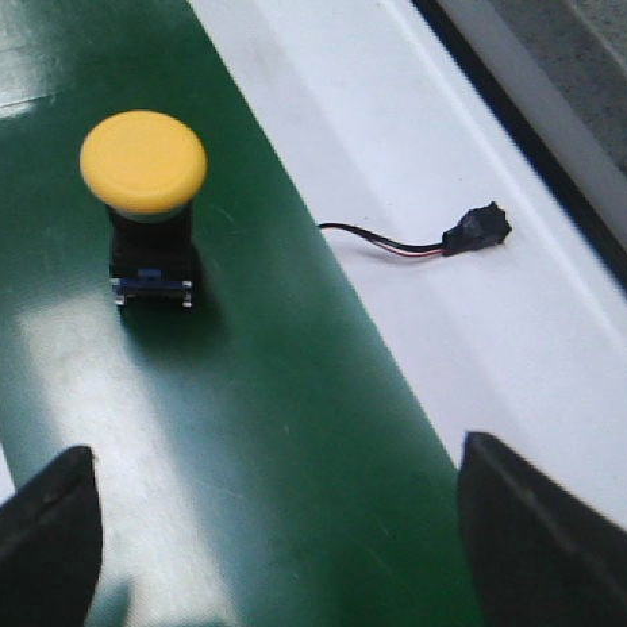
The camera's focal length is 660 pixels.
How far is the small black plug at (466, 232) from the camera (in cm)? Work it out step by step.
Actual size: about 3.9 cm
Edge pixels: (442, 242), (504, 219)
Apparent size = sqrt((504 - 442)^2 + (242 - 219)^2) = 66 px
Depth = focal length * actual size / apparent size = 660 * 3.9 / 66 = 39.0 cm
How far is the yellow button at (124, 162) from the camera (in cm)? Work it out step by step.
Actual size: about 3.6 cm
Edge pixels: (80, 162), (206, 162)
Apparent size = 206 - 80 = 126 px
Depth = focal length * actual size / apparent size = 660 * 3.6 / 126 = 18.9 cm
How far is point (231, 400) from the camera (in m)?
0.248
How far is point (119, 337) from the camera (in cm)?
25.4
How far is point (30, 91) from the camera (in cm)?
30.4
